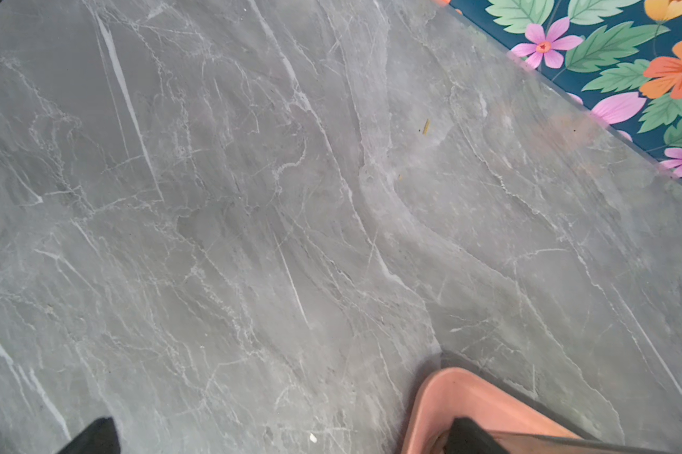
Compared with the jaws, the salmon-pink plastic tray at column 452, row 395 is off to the right.
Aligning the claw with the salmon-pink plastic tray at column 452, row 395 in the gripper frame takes 0.120 meters to the right and 0.130 meters down.
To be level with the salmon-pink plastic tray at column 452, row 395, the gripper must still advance 0.122 meters.
